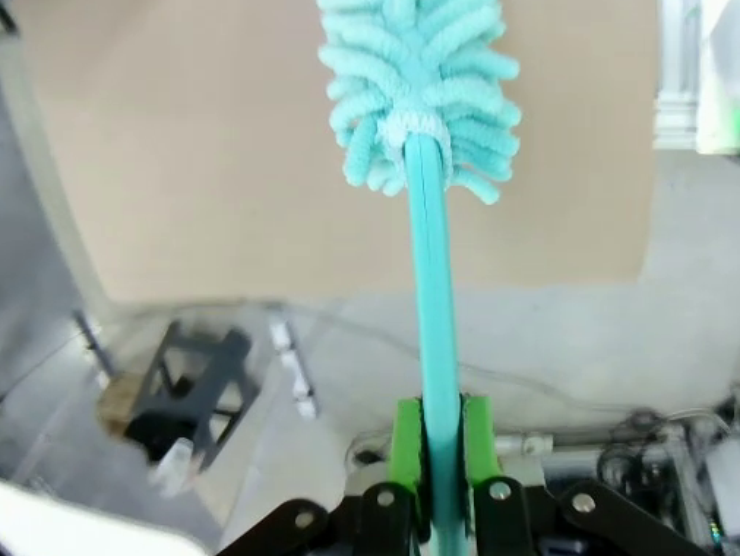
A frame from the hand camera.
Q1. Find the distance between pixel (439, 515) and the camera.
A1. 12.6 centimeters

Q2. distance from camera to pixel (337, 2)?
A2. 14.4 centimeters

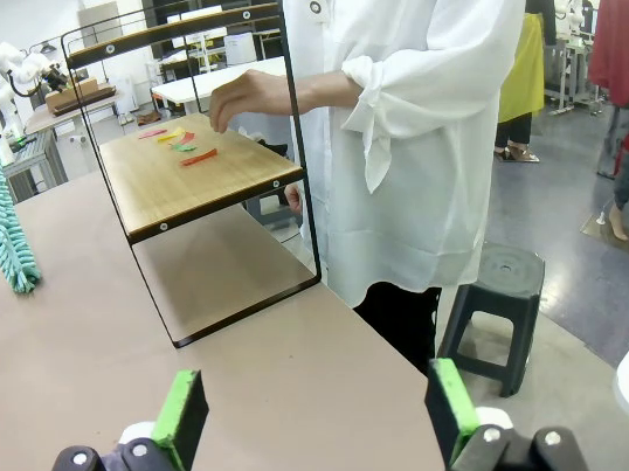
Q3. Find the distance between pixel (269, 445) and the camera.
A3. 35.2 centimeters

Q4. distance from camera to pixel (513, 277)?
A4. 117.3 centimeters

